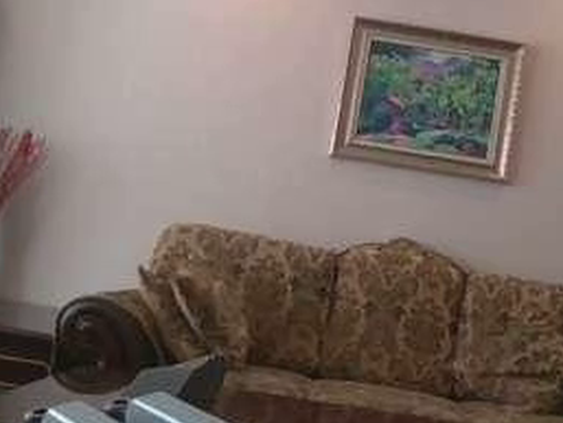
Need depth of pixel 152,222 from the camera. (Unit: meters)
Maybe 3.862 meters.
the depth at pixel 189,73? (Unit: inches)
Estimated at 153.0 inches.
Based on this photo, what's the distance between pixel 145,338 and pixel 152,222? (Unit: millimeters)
About 969 millimeters.
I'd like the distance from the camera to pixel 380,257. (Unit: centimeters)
About 353.0 centimeters from the camera.
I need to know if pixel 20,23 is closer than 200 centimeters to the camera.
no
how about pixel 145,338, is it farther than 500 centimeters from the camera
no
